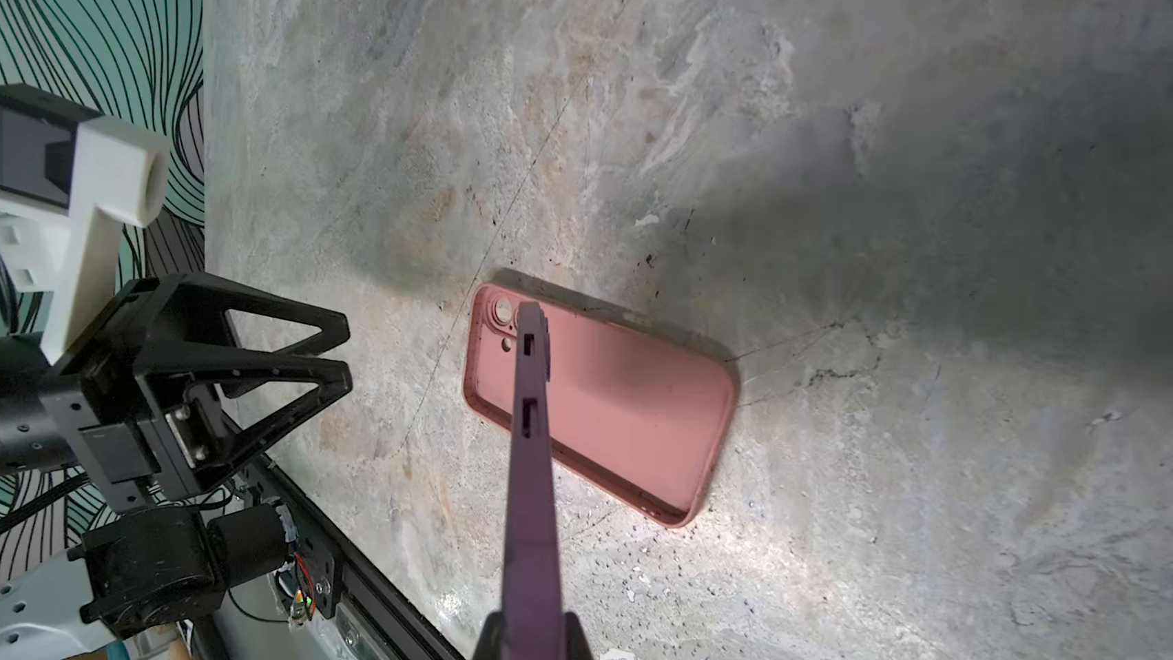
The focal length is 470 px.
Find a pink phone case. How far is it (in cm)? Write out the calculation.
Location: (642, 400)
Endpoints: (564, 464), (616, 323)
Size in the image = √((616 - 564)² + (464 - 323)²) = 150 px
True size ≈ 7.6 cm
Depth = focal length × true size / size in the image = 470 × 7.6 / 150 = 23.8 cm
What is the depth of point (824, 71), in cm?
16.3
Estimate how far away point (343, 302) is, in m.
0.38
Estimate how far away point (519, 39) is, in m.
0.24
